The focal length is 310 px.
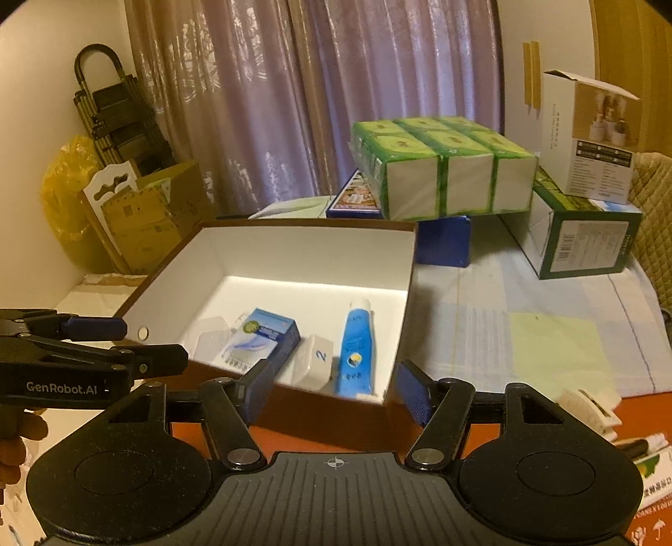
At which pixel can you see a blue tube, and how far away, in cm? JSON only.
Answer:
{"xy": [357, 347], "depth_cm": 36.6}

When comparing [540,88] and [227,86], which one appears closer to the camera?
[540,88]

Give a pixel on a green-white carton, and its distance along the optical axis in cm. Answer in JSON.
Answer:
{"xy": [584, 235], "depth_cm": 35.8}

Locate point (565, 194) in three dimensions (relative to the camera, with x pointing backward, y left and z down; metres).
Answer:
(-0.365, -0.349, -0.142)

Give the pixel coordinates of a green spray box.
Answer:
(655, 479)

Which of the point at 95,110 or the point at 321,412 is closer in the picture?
the point at 321,412

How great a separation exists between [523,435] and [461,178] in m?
0.397

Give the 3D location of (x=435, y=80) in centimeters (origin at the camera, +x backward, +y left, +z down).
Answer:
(-105.4, -41.9, -87.0)

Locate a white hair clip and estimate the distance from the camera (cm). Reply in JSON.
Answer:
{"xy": [588, 410], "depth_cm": 22.4}

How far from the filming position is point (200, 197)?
3.690ft

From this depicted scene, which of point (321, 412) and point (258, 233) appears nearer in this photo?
point (321, 412)

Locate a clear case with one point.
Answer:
(210,338)

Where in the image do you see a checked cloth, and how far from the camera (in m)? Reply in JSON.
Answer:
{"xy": [525, 336], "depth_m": 0.350}

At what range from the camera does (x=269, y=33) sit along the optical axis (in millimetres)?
1040

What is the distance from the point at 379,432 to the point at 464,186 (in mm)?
335

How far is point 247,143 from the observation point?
1437mm

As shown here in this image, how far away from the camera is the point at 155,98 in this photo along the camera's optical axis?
128.1 cm

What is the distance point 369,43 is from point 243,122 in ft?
2.363

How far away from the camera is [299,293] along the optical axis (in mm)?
481

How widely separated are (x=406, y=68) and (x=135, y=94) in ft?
4.669

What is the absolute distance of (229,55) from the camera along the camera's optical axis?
111.2 cm

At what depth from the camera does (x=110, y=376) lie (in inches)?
4.52

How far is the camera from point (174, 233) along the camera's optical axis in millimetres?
1012
